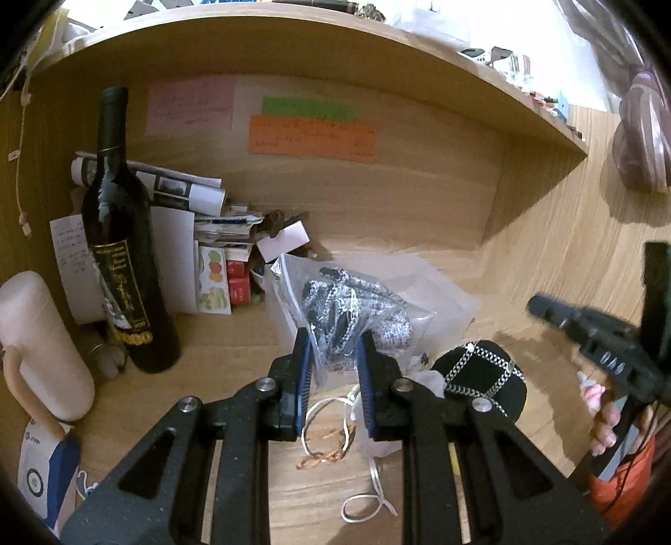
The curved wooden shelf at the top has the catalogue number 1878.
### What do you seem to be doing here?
I seem to be reaching my gripper towards a clear plastic bag of silvery items on a cluttered wooden surface.

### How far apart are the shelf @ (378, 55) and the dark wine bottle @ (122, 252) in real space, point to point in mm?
291 mm

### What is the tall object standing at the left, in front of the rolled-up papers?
It is a dark glass bottle with a black and gold label.

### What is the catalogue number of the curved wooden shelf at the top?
Its catalogue number is 1878.

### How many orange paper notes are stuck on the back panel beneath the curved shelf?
There is one orange note there.

